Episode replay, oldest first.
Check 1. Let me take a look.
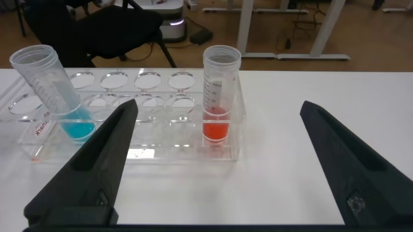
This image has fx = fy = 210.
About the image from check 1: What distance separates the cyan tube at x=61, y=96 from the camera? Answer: Looking through the camera, the cyan tube at x=61, y=96 is about 183 mm away.
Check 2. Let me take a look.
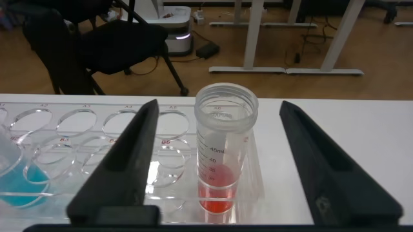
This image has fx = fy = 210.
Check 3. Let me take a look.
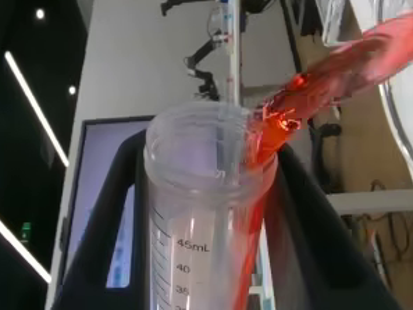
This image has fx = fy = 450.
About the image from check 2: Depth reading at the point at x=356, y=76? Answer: The camera's distance to the point at x=356, y=76 comes out to 1585 mm.
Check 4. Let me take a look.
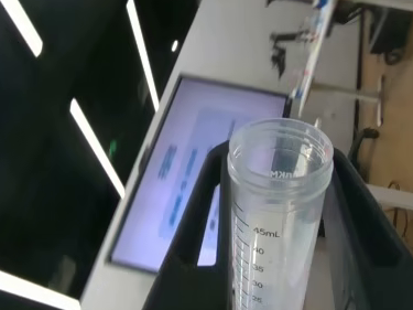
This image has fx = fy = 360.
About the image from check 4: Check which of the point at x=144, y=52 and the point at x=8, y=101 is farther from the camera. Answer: Of the two, the point at x=144, y=52 and the point at x=8, y=101, the farther is the point at x=144, y=52.
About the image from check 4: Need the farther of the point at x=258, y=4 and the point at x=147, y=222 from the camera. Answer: Of the pair the point at x=258, y=4 and the point at x=147, y=222, the one farther out is the point at x=258, y=4.
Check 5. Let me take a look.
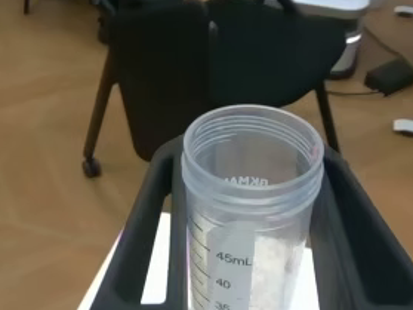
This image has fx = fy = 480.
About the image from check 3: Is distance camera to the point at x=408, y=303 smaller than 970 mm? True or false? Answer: false
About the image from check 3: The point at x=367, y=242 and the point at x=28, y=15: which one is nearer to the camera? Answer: In the comparison between the point at x=367, y=242 and the point at x=28, y=15, the closer to the camera is the point at x=367, y=242.
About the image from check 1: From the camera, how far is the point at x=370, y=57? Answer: The point at x=370, y=57 sits 1708 mm from the camera.
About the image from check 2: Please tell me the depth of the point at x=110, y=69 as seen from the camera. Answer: The depth of the point at x=110, y=69 is 887 mm.
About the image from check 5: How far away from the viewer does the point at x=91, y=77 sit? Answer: Seen from the camera, the point at x=91, y=77 lies at a depth of 1836 mm.
